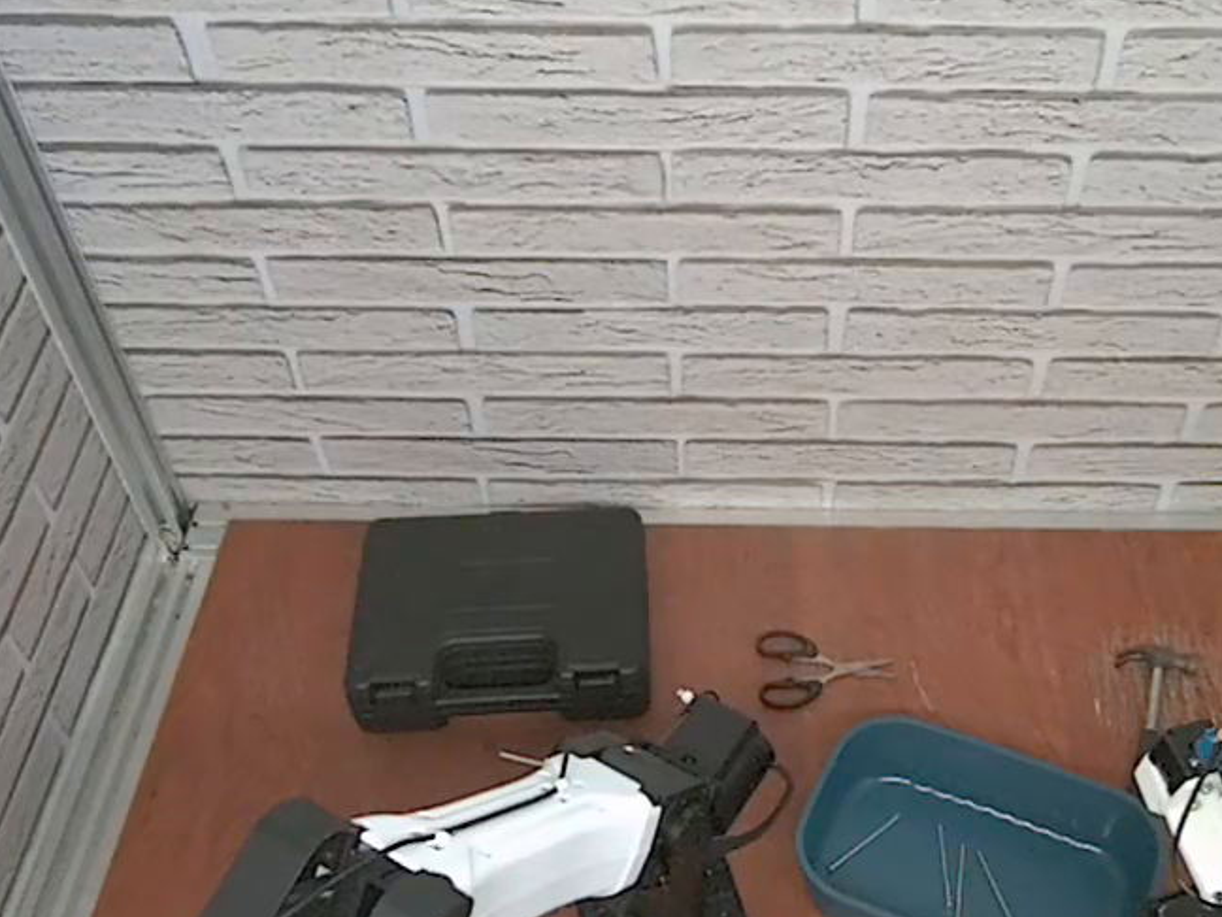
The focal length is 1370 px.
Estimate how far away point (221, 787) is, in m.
1.051
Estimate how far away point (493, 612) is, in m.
1.101
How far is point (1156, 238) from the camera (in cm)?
105.3
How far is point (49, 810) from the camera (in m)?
1.083
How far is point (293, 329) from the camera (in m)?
1.118
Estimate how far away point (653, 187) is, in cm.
102.0
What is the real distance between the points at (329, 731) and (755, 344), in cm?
46.4
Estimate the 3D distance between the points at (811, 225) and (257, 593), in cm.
56.5
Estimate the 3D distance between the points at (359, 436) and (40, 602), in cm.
29.4
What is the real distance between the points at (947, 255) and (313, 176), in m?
0.482
